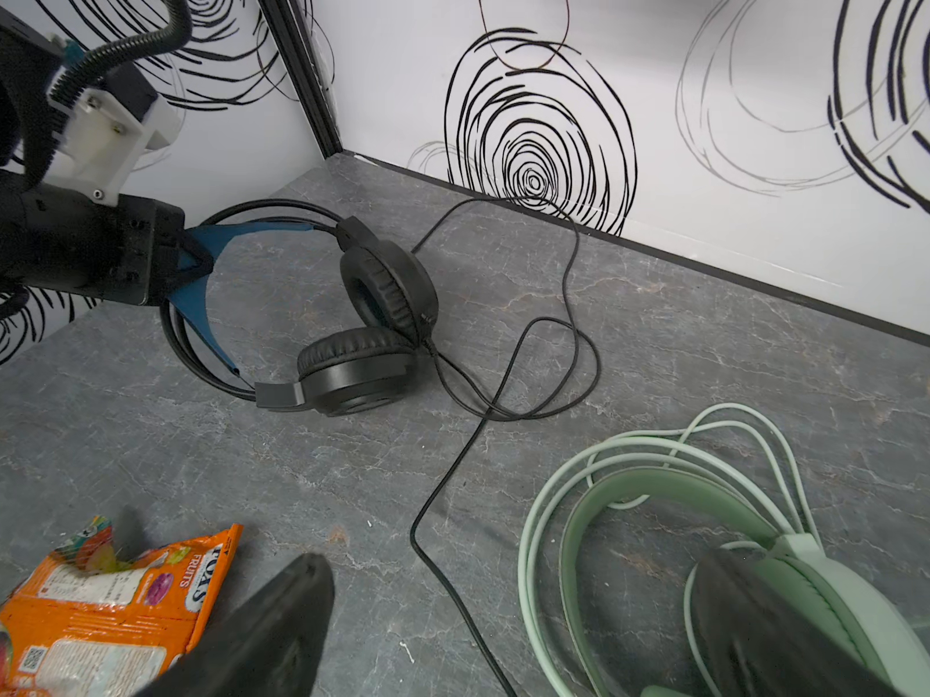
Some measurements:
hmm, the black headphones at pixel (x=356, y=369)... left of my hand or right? left
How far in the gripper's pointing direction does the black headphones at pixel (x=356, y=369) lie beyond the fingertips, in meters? 0.211 m
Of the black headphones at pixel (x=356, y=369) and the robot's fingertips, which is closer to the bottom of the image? the robot's fingertips
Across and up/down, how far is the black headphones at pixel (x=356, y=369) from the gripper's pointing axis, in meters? 0.121 m to the left and 0.068 m down
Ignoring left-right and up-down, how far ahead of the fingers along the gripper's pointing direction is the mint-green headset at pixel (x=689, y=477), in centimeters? 14.0 cm
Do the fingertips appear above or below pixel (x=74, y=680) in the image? above
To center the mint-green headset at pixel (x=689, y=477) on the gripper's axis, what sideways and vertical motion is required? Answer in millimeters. 126 mm to the right and 111 mm down
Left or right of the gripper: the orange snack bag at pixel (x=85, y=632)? left
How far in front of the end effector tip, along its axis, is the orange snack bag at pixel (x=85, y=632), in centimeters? 8.4 cm
